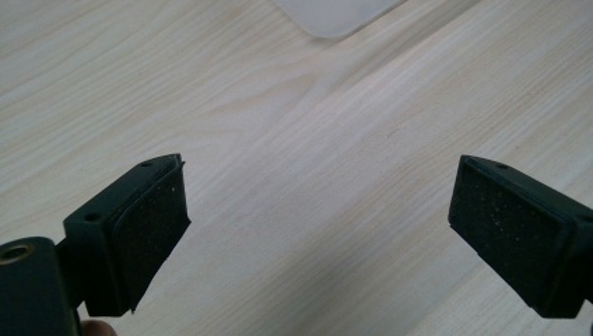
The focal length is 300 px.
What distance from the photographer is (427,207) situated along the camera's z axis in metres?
0.150

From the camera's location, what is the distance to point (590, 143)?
15.5cm

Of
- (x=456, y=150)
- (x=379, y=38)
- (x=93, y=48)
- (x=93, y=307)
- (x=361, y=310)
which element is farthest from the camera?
(x=93, y=48)

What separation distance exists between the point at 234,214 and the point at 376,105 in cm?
10.1

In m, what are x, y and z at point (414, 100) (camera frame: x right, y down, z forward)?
(0.068, -0.039, 0.175)

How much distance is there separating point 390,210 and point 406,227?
1.1cm

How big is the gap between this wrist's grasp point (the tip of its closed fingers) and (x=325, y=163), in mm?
54

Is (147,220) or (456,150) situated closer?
(147,220)

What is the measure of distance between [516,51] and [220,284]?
21.5cm

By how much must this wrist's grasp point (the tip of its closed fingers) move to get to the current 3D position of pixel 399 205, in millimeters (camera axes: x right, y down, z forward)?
(42, 17, 41)

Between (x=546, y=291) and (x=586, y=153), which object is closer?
(x=546, y=291)

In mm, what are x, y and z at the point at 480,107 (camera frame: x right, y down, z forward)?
(103, -34, 169)

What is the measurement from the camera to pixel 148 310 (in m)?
0.144

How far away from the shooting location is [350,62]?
19.0 cm

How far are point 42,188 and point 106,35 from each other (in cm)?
11.8

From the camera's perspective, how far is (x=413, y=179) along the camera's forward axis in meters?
0.157

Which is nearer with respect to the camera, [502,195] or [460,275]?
[502,195]

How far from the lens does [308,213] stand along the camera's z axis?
15.5 centimetres

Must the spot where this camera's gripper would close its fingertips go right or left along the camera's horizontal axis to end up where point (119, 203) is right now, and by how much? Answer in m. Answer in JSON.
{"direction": "left", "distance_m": 0.049}

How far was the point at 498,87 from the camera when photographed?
0.173 metres

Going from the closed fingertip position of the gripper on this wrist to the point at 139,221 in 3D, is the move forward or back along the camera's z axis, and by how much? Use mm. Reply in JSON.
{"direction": "back", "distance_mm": 40}

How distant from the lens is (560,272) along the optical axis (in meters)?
0.067

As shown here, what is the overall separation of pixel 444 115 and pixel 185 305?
0.167 m

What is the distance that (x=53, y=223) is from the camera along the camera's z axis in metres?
0.166

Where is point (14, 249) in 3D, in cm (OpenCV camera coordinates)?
(-5.7, 1.7, 6.1)

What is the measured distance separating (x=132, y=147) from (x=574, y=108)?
0.250 metres

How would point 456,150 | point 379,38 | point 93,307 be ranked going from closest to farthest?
point 93,307, point 456,150, point 379,38
